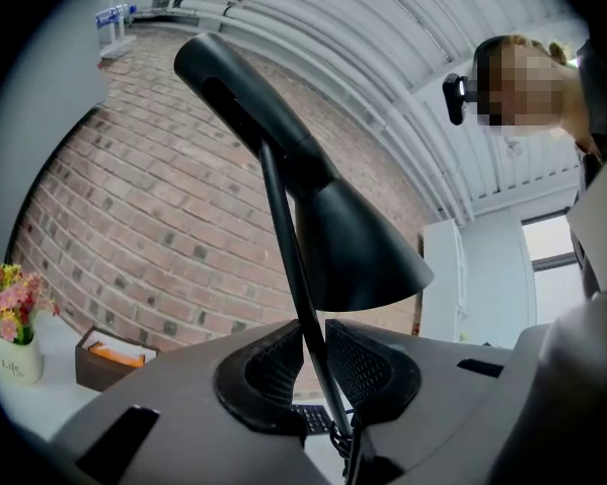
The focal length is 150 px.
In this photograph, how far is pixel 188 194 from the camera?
16.04 inches

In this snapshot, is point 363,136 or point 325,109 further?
point 363,136

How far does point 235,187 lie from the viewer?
0.486m

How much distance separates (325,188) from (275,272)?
1.412ft

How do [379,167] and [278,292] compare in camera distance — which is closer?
[278,292]

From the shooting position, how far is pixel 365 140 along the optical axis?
3.297 ft

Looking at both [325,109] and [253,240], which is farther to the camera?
[325,109]

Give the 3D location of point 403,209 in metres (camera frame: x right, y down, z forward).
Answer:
(0.802, -0.273, 1.074)

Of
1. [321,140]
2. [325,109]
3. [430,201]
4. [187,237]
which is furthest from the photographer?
[430,201]

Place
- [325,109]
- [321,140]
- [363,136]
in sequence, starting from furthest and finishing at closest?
[363,136] → [325,109] → [321,140]

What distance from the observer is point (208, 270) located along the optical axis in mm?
402

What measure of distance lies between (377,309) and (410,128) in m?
1.399

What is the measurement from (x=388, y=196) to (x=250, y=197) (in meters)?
0.934

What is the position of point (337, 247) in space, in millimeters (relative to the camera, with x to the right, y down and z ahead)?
(23, 3, 100)

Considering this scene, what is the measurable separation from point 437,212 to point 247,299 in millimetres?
2339

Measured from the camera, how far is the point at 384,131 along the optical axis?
104.0 centimetres

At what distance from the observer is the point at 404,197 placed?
1135mm

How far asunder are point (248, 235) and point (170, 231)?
0.777 feet

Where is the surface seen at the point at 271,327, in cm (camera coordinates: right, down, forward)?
(-2.0, 5.1, 8.4)

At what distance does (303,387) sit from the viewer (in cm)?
44.3

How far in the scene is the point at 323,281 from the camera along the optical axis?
0.332 ft

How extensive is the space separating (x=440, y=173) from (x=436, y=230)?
682 mm

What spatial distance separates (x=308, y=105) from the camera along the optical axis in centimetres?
76.9
